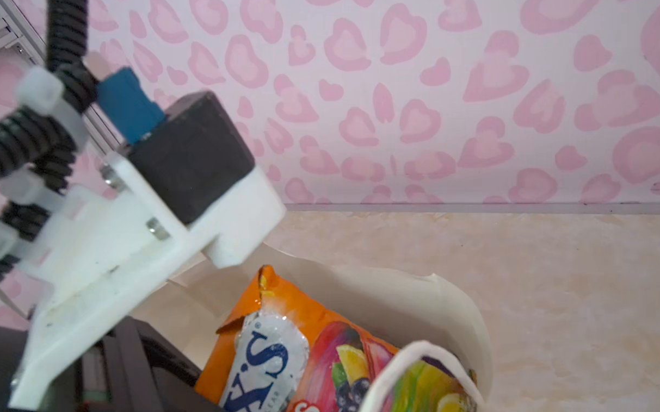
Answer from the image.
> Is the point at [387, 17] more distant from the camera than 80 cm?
No.
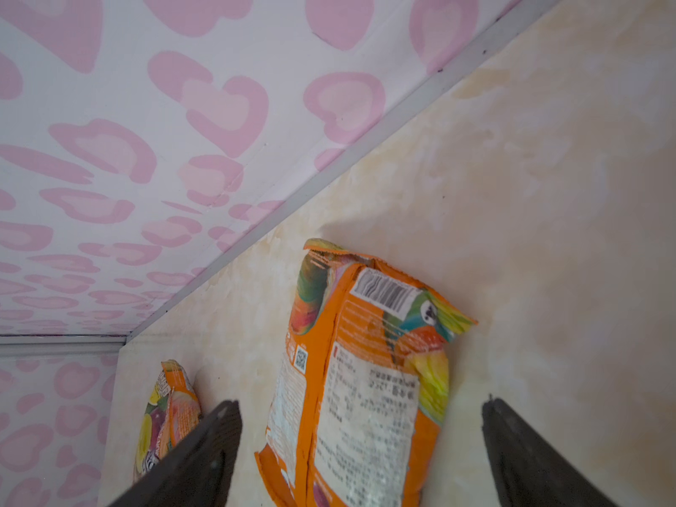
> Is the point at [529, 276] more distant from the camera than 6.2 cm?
Yes.
